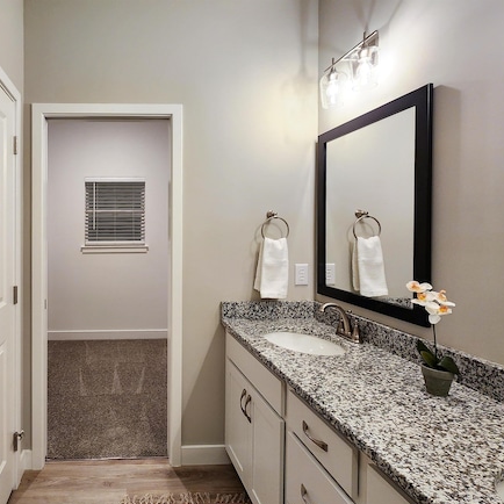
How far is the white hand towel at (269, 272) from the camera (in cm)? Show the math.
Edge pixels: (271, 238), (270, 299)
Actual span: about 33.9 cm
Span in the image = sqrt((271 - 270)^2 + (299 - 238)^2) = 61 px
Focal length: about 440 px
Depth = focal length * actual span / span in the image = 440 * 33.9 / 61 = 244.5 cm
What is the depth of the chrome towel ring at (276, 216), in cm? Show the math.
Edge pixels: (260, 227), (289, 227)
Actual span: about 16.8 cm
Span in the image = 289 - 260 = 29 px
Depth = focal length * actual span / span in the image = 440 * 16.8 / 29 = 254.9 cm
